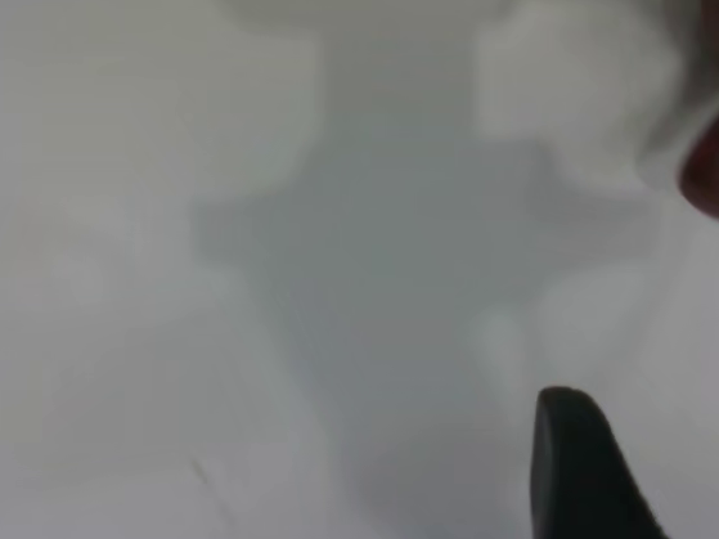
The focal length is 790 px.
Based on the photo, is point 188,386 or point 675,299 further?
point 188,386

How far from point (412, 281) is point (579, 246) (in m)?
0.062

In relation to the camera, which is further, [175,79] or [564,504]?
[175,79]

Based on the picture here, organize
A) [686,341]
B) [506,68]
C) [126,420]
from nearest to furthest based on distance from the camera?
1. [506,68]
2. [686,341]
3. [126,420]

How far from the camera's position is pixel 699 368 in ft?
0.963

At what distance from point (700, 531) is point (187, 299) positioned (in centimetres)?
22.0

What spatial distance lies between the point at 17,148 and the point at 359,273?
130mm

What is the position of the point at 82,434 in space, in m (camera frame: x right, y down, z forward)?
(-0.109, 0.065, 0.316)

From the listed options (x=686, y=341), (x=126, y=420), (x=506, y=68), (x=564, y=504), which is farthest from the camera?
(x=126, y=420)

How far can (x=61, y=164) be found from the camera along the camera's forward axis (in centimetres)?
28.7

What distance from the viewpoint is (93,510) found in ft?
1.068

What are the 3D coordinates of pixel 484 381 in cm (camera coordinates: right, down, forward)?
(4.8, 4.3, 30.0)

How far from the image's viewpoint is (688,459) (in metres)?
0.304

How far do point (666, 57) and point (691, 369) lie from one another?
0.115 meters

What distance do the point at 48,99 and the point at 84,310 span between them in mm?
78

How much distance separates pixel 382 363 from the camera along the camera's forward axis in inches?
11.83

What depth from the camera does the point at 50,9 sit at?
0.895ft

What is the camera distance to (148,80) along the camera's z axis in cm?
27.7

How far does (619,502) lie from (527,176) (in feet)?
0.652

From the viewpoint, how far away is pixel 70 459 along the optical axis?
0.320 m

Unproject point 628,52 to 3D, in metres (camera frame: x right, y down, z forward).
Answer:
(0.091, -0.073, 0.265)

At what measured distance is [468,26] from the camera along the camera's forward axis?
0.266m

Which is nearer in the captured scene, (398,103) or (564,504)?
(564,504)
